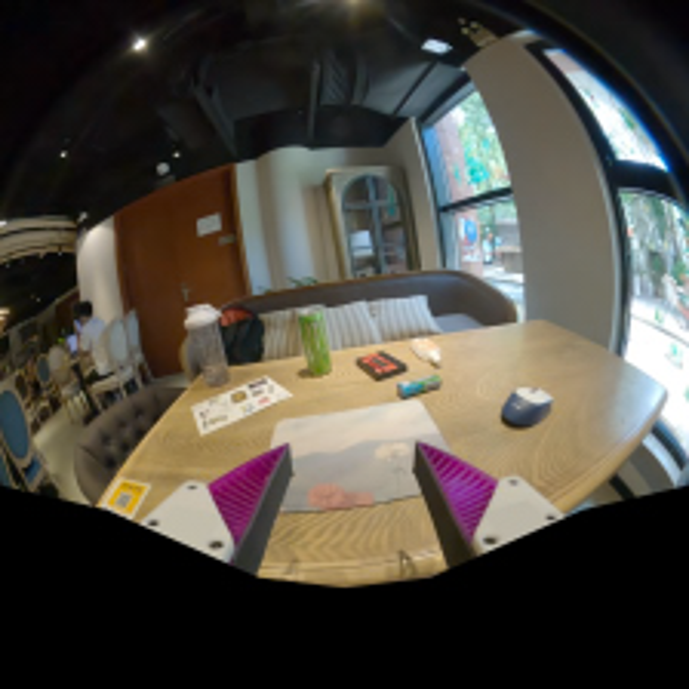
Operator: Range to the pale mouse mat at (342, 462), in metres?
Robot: Approximately 0.349m.
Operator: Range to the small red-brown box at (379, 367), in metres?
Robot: Approximately 0.603m.
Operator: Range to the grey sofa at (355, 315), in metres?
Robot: Approximately 1.502m.
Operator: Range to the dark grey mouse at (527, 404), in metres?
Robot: Approximately 0.334m.
